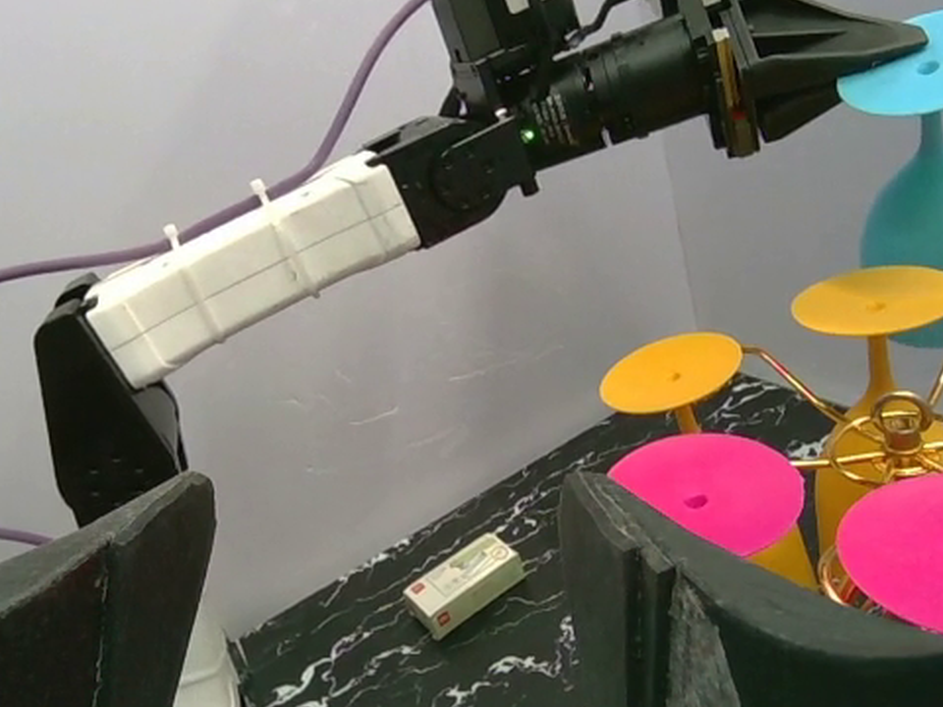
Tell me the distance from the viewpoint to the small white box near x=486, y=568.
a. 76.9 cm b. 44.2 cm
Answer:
a.
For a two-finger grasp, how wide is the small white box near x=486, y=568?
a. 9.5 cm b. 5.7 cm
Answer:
b.
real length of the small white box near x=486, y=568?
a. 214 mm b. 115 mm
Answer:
b.
